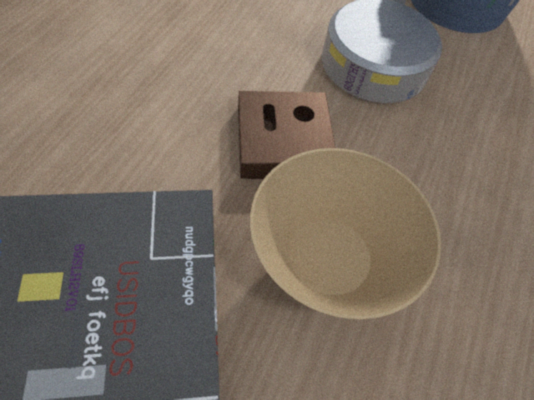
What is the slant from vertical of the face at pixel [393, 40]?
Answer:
approx. 90 degrees
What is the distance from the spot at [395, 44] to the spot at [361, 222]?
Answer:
approx. 140 millimeters
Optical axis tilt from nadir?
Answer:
approx. 32 degrees
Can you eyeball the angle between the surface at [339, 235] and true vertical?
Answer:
approx. 90 degrees
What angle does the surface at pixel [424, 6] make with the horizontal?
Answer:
approx. 84 degrees
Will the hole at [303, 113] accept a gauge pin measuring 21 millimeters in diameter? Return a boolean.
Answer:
false
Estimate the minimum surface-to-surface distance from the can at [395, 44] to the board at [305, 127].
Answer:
approx. 24 millimeters
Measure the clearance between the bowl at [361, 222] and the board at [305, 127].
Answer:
approx. 22 millimeters
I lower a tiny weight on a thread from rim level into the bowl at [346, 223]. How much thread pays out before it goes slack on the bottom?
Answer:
approx. 38 millimeters
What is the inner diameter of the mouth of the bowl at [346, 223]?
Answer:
approx. 92 millimeters
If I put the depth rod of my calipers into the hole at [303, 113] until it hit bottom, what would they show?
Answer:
approx. 11 millimeters
